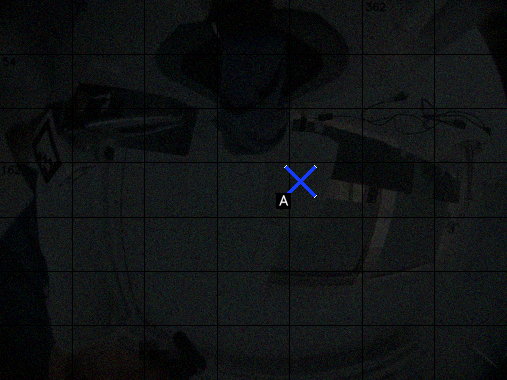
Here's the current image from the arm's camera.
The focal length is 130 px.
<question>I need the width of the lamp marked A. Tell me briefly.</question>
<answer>About 0.129 metres.</answer>
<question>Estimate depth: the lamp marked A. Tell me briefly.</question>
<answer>0.220 metres.</answer>
